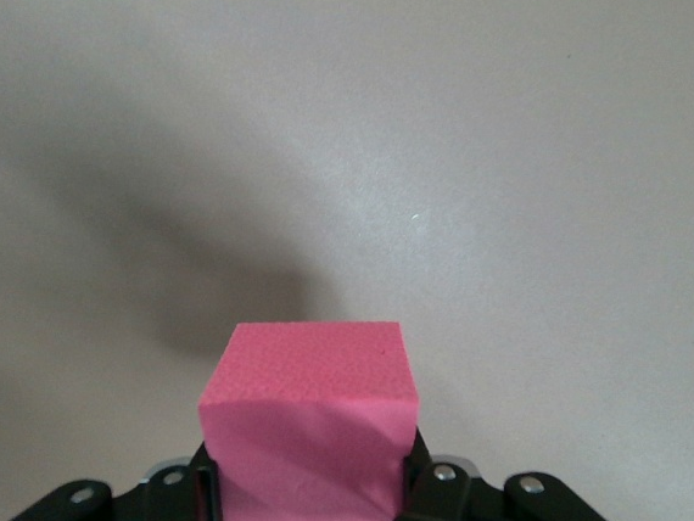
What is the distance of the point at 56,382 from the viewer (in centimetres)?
25.2

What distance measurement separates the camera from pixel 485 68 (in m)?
0.249

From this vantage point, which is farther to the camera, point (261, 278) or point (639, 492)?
point (639, 492)

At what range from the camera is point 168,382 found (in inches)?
10.18

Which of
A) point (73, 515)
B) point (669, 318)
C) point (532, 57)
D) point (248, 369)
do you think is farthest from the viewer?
point (669, 318)

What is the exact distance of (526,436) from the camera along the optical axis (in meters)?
0.287

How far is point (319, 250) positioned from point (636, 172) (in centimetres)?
18.7

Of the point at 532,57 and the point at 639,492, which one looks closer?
the point at 532,57

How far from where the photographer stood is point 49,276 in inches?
9.58

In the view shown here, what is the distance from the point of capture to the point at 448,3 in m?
0.242

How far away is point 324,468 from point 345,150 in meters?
0.168

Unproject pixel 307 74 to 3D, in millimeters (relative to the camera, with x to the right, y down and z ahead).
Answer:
(-20, -95, 241)

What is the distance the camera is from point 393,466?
12.5 cm

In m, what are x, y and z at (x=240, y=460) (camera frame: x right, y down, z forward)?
(-0.028, 0.053, 0.124)

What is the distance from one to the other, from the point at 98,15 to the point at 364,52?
5.19 inches

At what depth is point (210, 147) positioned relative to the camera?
0.242 m

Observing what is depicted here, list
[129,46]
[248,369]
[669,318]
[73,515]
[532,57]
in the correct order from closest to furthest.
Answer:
[73,515]
[248,369]
[129,46]
[532,57]
[669,318]

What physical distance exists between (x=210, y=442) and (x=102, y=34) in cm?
20.7

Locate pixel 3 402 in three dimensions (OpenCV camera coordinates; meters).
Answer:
(-0.184, 0.076, 0.251)

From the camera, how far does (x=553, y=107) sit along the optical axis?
0.842 feet

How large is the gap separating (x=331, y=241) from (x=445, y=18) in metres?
0.131

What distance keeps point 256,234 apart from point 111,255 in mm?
76

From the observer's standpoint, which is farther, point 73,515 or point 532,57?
point 532,57
